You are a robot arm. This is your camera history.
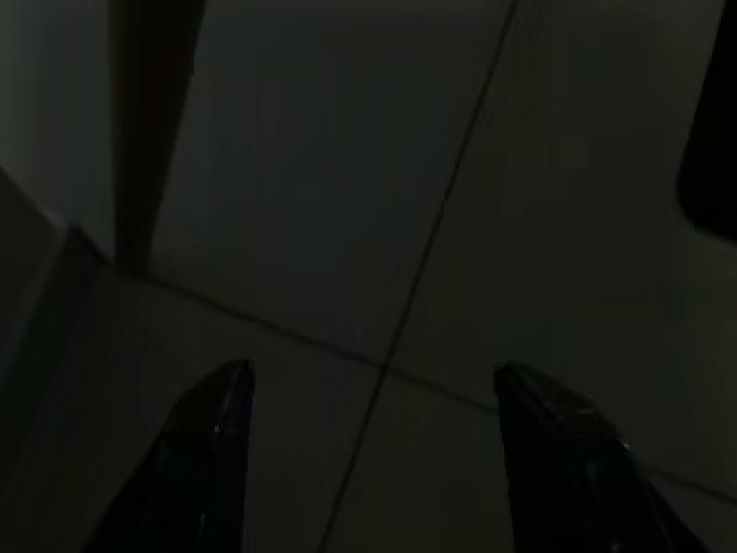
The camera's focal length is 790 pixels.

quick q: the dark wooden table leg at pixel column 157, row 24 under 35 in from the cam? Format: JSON {"estimate": true}
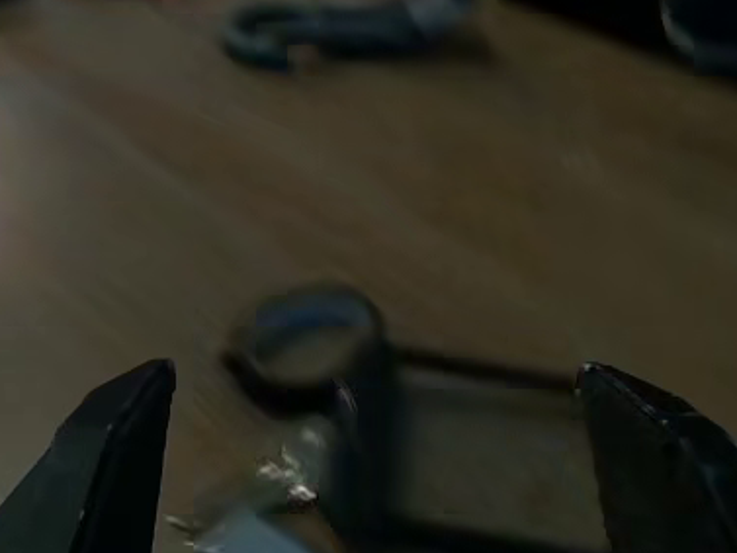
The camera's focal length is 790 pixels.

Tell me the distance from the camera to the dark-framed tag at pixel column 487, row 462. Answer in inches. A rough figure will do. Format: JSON {"estimate_in": 9}
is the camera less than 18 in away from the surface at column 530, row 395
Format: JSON {"estimate": true}
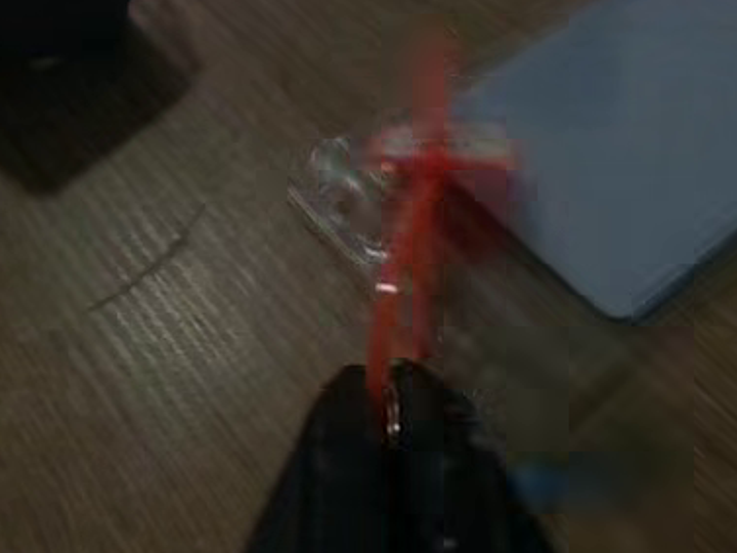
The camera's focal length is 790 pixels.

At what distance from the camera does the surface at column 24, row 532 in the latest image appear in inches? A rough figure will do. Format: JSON {"estimate_in": 5}
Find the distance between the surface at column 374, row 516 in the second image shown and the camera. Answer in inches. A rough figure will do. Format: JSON {"estimate_in": 8}
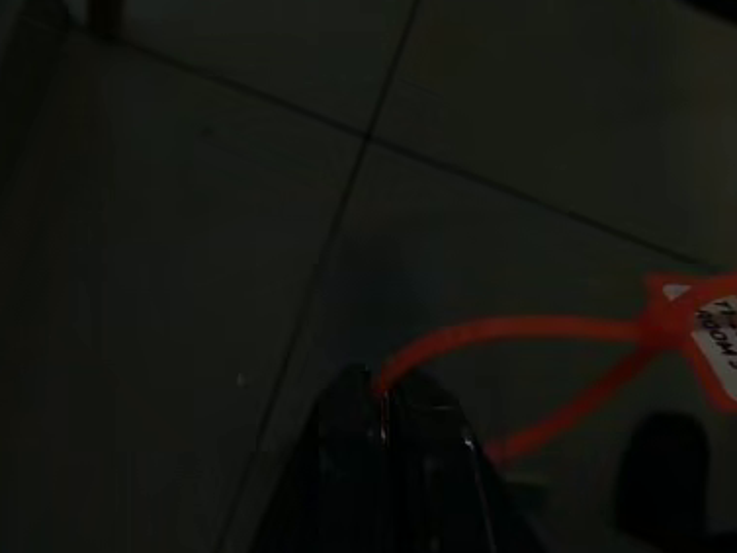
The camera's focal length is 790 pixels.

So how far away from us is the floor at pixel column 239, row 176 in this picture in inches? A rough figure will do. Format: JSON {"estimate_in": 26}
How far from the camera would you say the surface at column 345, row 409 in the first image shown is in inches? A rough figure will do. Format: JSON {"estimate_in": 27}
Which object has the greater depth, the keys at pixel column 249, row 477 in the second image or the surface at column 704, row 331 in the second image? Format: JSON {"estimate": "surface at column 704, row 331 in the second image"}
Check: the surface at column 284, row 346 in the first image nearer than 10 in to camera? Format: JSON {"estimate": false}
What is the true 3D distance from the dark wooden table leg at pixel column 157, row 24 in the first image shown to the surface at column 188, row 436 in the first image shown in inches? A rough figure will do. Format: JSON {"estimate_in": 13}
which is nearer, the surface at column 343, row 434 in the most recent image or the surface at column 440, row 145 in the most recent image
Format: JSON {"estimate": "surface at column 343, row 434 in the most recent image"}
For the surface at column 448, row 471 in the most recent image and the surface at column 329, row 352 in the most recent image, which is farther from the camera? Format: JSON {"estimate": "surface at column 329, row 352 in the most recent image"}
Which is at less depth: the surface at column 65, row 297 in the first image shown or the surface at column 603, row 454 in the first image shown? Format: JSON {"estimate": "surface at column 603, row 454 in the first image shown"}
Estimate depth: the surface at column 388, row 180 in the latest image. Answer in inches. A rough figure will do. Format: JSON {"estimate_in": 27}
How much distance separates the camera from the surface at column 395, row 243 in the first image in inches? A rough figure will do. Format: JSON {"estimate_in": 28}
